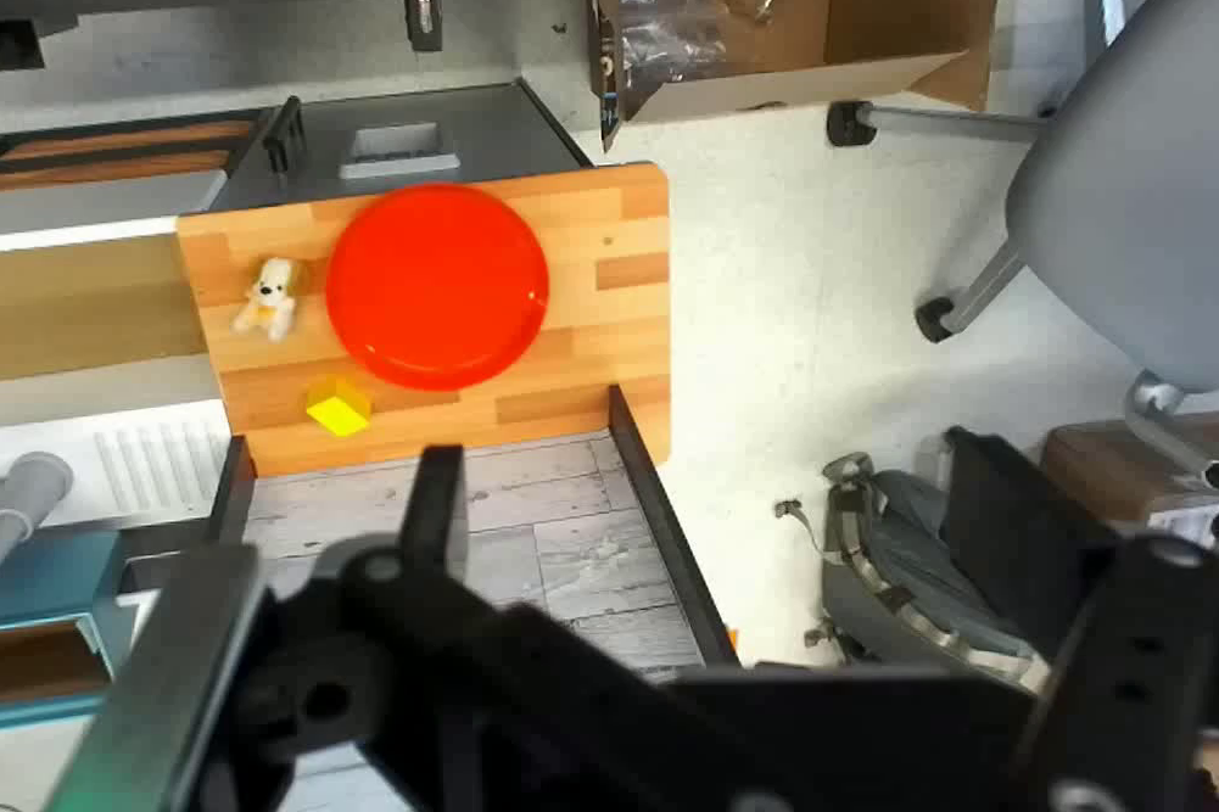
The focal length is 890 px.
If this photo were printed across a two-page spread, which page would the yellow block at [335, 402] be on, left or right? Left
Mirror this picture across its vertical midline: is the plush toy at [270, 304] now right or left of centre? Right
